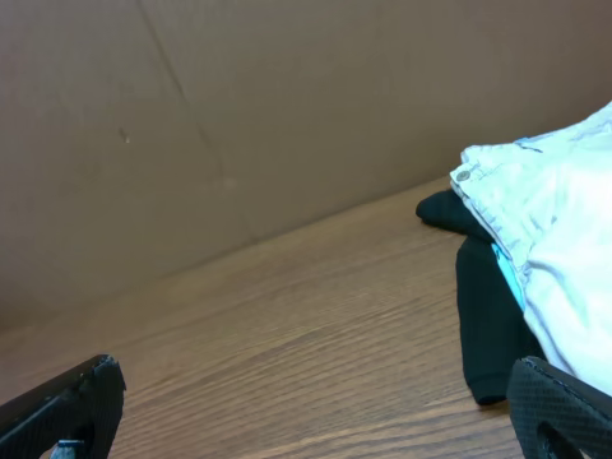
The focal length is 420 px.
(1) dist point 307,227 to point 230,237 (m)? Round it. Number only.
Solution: 0.13
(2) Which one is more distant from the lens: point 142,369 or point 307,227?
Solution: point 307,227
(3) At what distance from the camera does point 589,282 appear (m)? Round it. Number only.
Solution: 0.28
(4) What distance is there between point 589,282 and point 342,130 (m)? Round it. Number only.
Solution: 0.38
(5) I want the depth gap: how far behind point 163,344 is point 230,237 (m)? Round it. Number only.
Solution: 0.16
